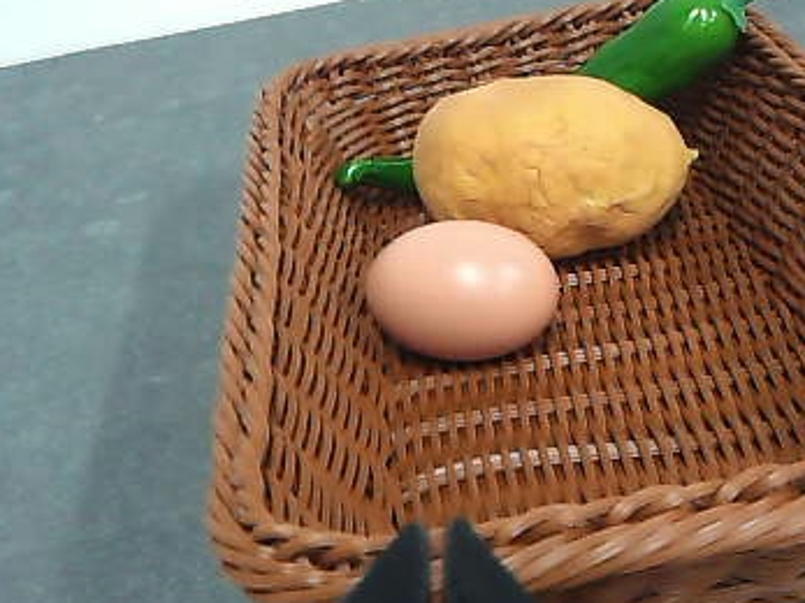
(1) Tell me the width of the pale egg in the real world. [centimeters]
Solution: 6 centimeters
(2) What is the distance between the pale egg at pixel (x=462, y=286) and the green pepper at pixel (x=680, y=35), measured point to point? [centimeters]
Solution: 14 centimeters
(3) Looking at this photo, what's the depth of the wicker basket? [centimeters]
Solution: 20 centimeters
